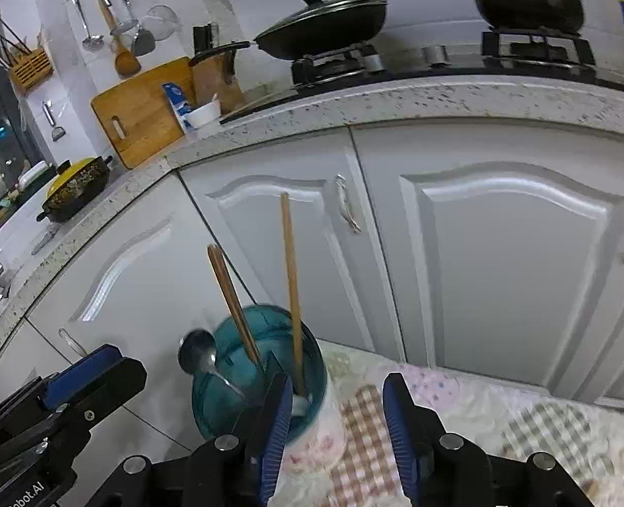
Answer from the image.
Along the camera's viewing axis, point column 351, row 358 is fourteen inches out.
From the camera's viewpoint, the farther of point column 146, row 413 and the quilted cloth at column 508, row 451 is point column 146, row 413.
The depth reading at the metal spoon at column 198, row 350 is ten inches.
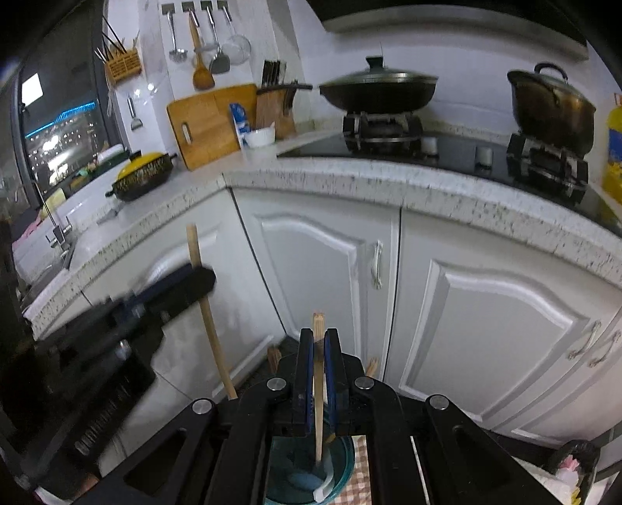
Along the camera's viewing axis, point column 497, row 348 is fourteen inches out.
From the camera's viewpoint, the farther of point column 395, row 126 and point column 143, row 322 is point column 395, row 126.
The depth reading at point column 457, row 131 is twenty-three inches.
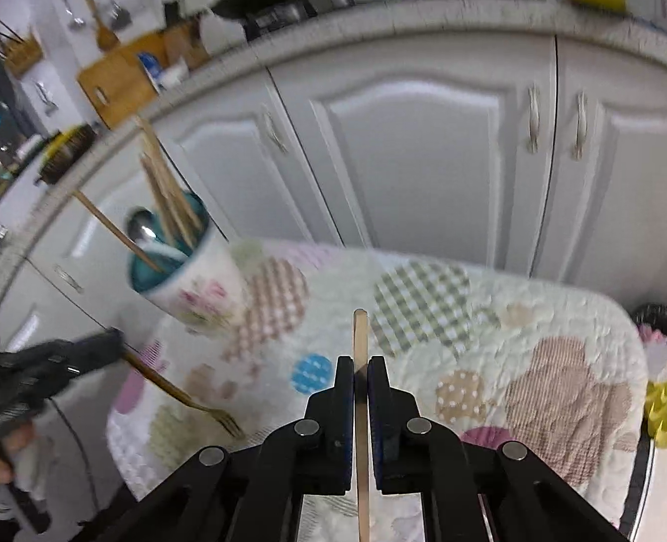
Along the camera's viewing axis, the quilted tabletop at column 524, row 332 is nine inches out.
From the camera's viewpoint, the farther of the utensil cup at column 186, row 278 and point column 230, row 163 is point column 230, row 163.
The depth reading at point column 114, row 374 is twenty-six inches.
